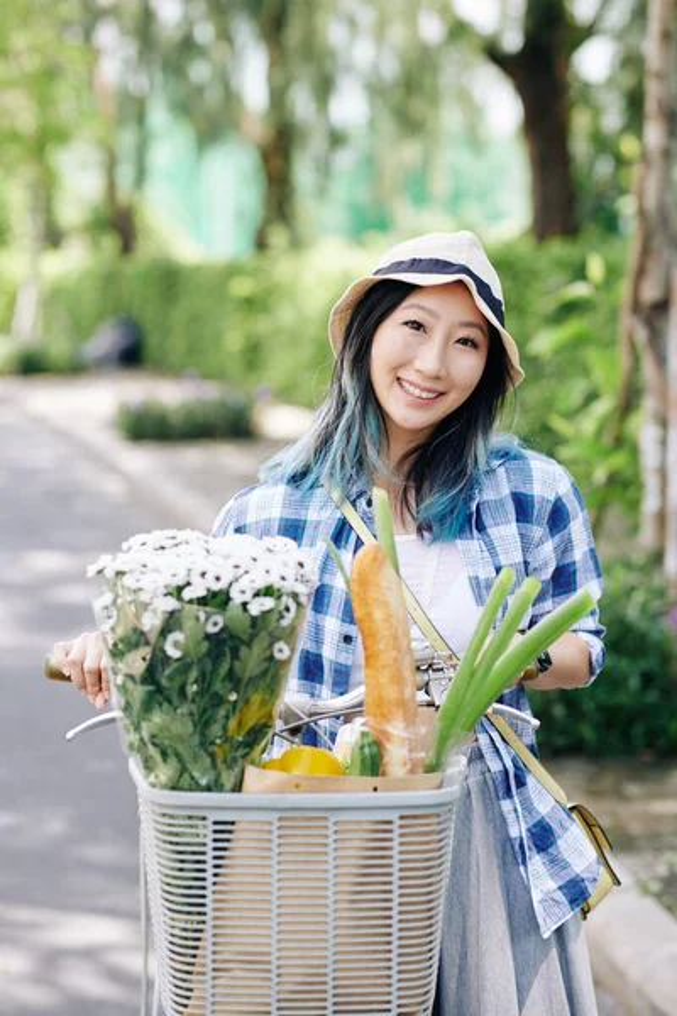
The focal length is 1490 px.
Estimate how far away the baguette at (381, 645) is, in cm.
166.4
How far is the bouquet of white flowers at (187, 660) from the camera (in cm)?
159.2
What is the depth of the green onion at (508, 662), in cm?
166.7
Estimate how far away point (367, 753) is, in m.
1.65
